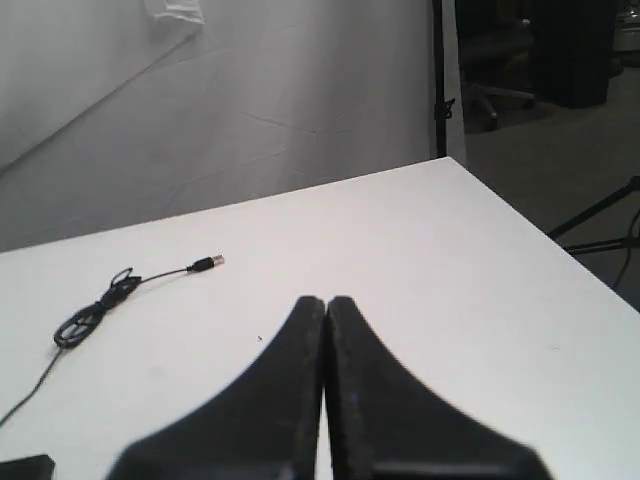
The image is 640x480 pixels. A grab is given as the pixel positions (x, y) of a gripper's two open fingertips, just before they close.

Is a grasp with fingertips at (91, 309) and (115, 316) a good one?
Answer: Yes

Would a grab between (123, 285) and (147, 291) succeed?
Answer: No

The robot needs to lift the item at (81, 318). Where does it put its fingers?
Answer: [[131, 274], [133, 310]]

